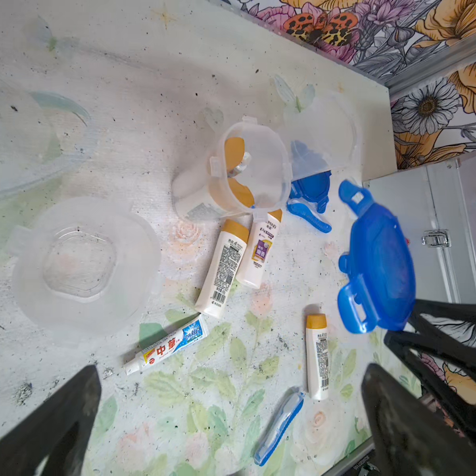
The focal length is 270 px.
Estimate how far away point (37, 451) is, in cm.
6.6
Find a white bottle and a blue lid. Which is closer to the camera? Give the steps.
White bottle: pixel (233, 237), depth: about 35.5 cm
Blue lid: pixel (376, 263), depth: about 18.4 cm
Depths: 18.4 < 35.5
Answer: blue lid
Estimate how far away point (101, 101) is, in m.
0.304
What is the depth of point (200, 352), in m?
0.339
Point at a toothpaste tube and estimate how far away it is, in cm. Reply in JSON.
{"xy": [185, 336], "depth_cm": 32.0}
